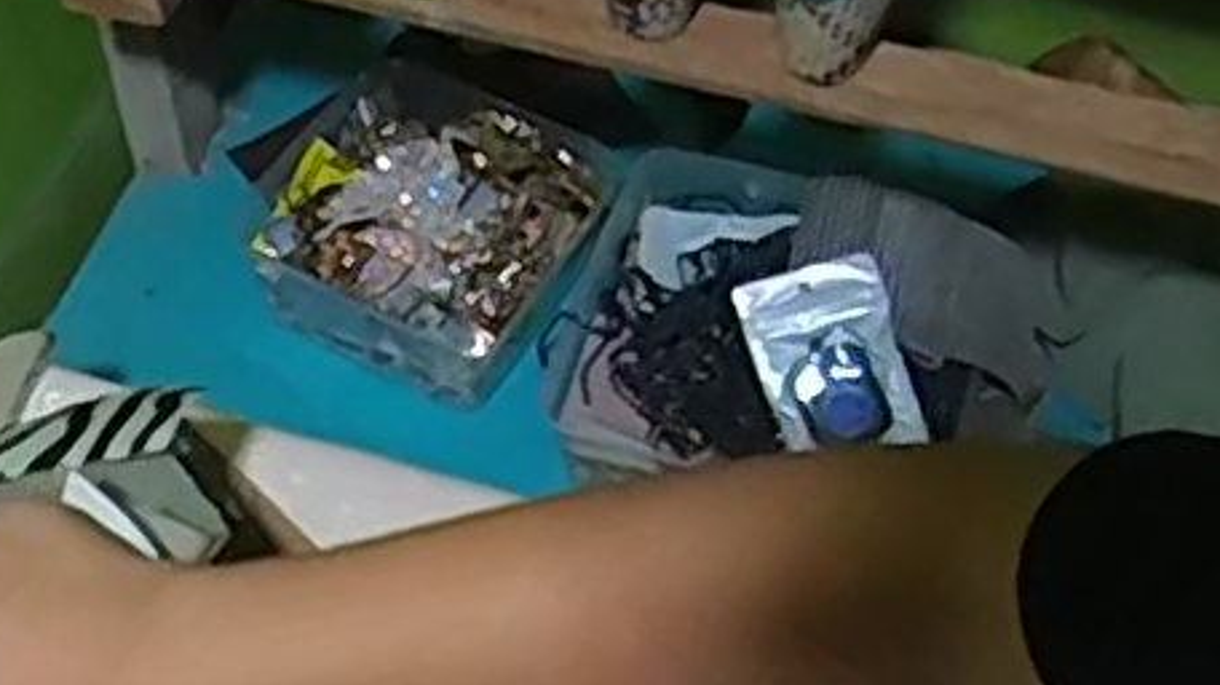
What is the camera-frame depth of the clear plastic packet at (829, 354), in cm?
79.1
